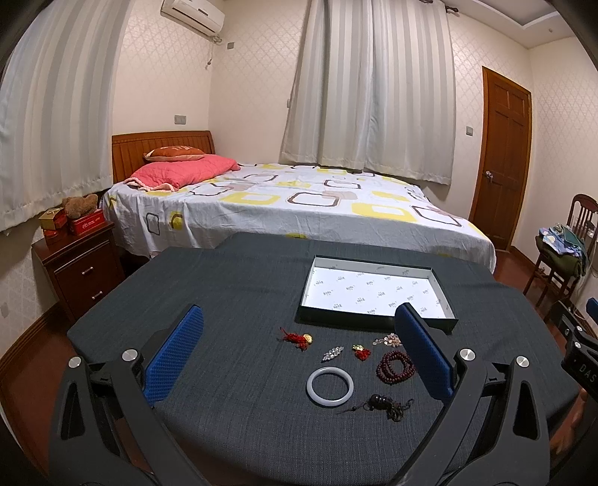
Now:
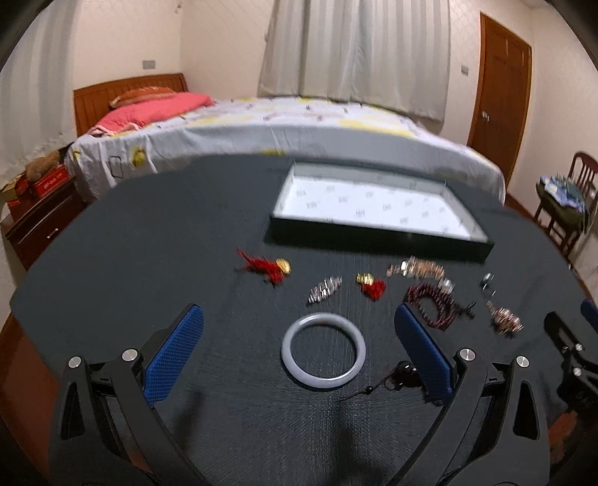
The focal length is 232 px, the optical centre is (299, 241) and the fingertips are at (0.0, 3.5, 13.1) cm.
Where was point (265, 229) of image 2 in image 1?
[295, 311]
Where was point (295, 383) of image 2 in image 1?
[313, 403]
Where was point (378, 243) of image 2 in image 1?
[370, 323]
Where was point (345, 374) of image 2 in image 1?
[341, 399]
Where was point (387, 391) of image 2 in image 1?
[365, 411]
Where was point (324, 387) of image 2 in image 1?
[329, 405]
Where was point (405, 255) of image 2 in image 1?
[388, 331]
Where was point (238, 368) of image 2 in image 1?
[281, 395]
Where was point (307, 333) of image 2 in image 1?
[321, 377]
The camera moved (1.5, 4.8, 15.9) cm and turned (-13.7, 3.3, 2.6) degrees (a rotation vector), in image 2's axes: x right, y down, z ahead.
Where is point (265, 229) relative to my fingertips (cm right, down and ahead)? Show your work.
In image 1: (295, 311)
Lens distortion: too large to triangulate
Depth: about 31.1 cm
Right of the camera = (x - centre x) * depth / focal length = (265 - 299) * 31.1 / 232 = -4.6 cm
Down from the camera = (y - centre y) * depth / focal length = (229 - 241) * 31.1 / 232 = -1.6 cm
Offset = (right, down, depth) - fingertips = (-4.6, -1.6, 31.1) - (0.0, 3.5, 13.1) = (-4.6, -5.1, 18.0) cm
Between the fingers? no
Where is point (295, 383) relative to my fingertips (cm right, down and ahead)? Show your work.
In image 1: (313, 403)
Lens distortion: too large to triangulate
Depth: about 15.5 cm
Right of the camera: about -0.3 cm
Down from the camera: about 11.0 cm
Offset = (right, down, depth) - fingertips = (-0.3, 11.0, 15.5) - (0.0, 3.5, 13.1) = (-0.3, 7.5, 2.4) cm
Between the fingers? no
